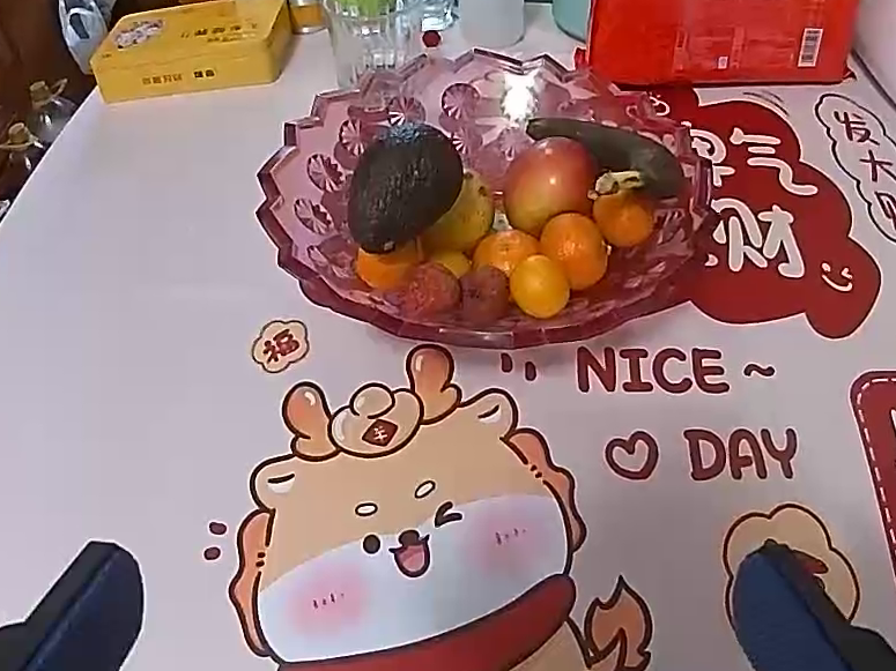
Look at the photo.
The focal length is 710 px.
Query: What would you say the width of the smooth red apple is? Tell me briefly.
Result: The smooth red apple is roughly 0.060 m across.
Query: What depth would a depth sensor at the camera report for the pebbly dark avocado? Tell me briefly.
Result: The pebbly dark avocado appears at a camera distance of 0.351 m.
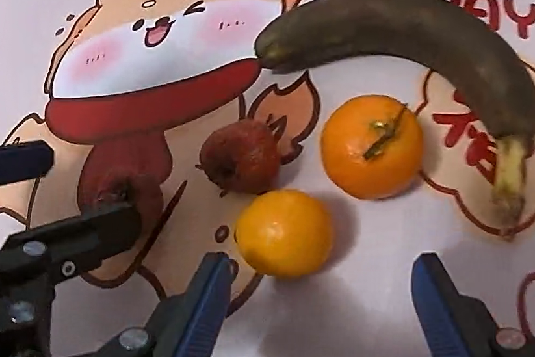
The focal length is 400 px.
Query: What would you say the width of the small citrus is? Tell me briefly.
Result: The small citrus is roughly 0.036 m across.
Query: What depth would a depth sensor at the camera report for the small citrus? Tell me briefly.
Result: The small citrus appears at a camera distance of 0.131 m.
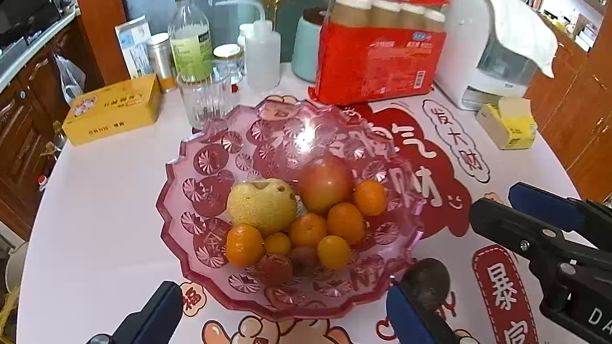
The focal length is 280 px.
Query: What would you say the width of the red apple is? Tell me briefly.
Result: The red apple is roughly 0.058 m across.
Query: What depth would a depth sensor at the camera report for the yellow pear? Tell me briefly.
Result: The yellow pear appears at a camera distance of 0.270 m.
